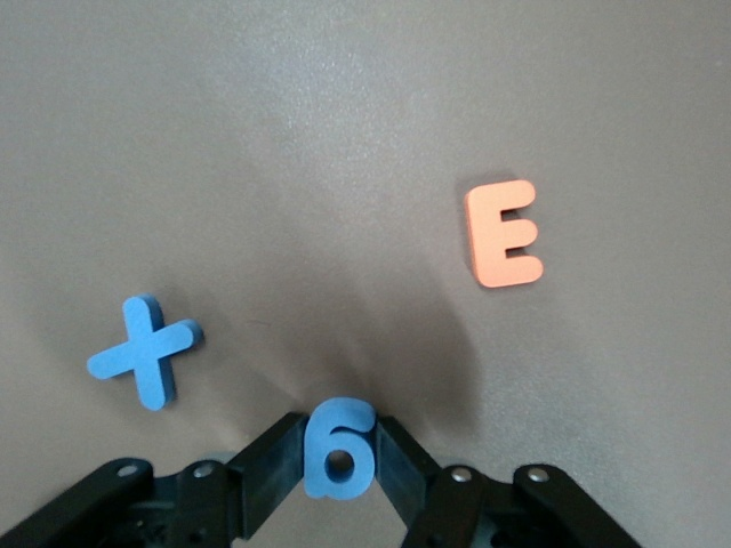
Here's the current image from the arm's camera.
Measure the spot at (x=645, y=58) to the spot at (x=191, y=450), straight line. Answer in cm. Return JSON.
Answer:
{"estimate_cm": 19.8}
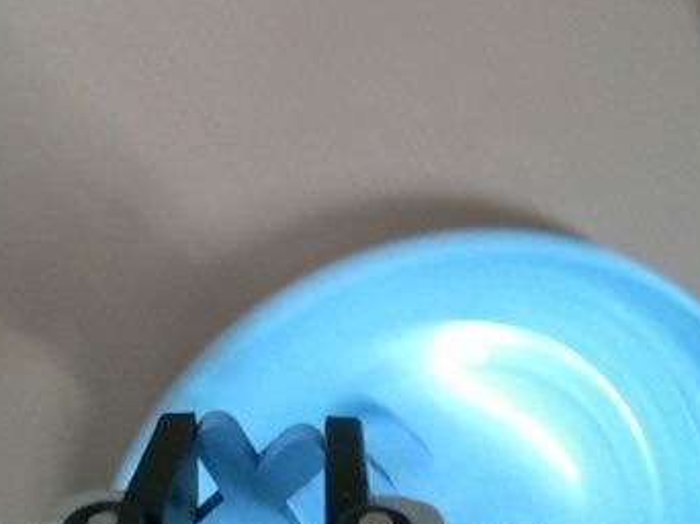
Measure the spot at (x=623, y=236) to the spot at (x=17, y=404), straight line. Answer in cm. Return JSON.
Answer:
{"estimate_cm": 17.6}
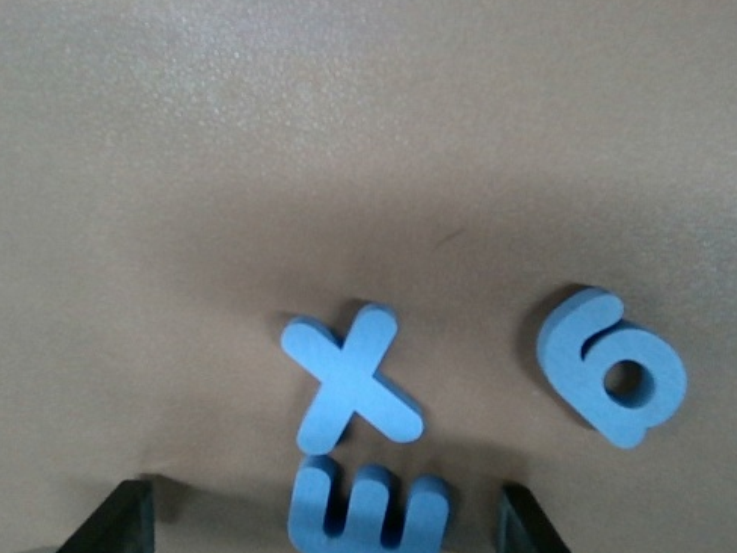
Measure the spot at (x=402, y=512) to the spot at (x=337, y=500), straight line. Answer in cm. Return JSON.
Answer:
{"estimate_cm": 1.6}
